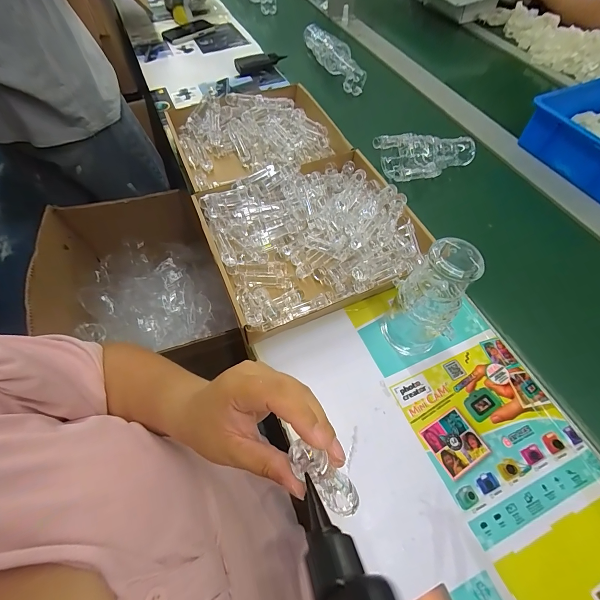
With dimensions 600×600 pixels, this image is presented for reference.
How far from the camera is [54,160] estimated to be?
77.9cm

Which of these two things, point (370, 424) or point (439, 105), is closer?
point (370, 424)

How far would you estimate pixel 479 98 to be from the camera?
1311 millimetres

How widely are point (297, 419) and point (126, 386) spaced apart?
0.212 m

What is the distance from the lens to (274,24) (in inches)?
45.12

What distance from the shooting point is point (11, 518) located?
7.01 inches

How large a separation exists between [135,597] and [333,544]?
5.87 inches

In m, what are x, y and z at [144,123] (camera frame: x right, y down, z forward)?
(-0.535, -0.608, 1.099)

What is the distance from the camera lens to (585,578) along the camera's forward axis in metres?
0.328

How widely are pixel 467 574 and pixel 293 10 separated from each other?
4.992 ft

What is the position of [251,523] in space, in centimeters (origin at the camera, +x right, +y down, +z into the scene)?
(-5.5, 25.6, 36.5)

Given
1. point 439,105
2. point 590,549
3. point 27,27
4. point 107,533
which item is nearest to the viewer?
point 107,533

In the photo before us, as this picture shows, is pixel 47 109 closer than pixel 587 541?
No

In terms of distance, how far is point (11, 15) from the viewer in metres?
0.560

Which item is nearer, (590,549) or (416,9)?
(590,549)

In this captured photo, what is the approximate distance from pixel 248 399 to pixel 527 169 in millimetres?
774

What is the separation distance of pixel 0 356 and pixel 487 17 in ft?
5.029

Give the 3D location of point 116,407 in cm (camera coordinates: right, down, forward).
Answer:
(-17.8, 10.4, 30.9)

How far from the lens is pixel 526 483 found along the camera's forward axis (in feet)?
1.209

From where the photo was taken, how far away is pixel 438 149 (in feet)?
2.058

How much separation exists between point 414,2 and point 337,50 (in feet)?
2.448

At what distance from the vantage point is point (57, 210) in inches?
28.38

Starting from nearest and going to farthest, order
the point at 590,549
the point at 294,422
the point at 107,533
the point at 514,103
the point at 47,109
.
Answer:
the point at 294,422 → the point at 107,533 → the point at 590,549 → the point at 47,109 → the point at 514,103
